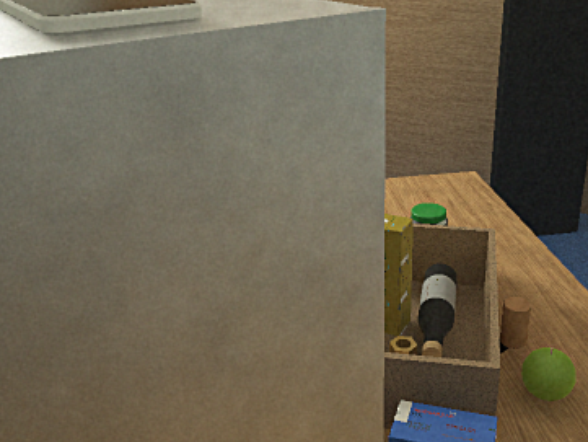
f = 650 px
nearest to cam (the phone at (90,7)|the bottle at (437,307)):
phone
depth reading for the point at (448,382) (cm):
84
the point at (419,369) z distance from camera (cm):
84
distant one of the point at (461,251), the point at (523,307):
point at (461,251)
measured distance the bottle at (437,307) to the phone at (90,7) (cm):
84
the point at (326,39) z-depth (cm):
32
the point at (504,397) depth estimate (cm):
93
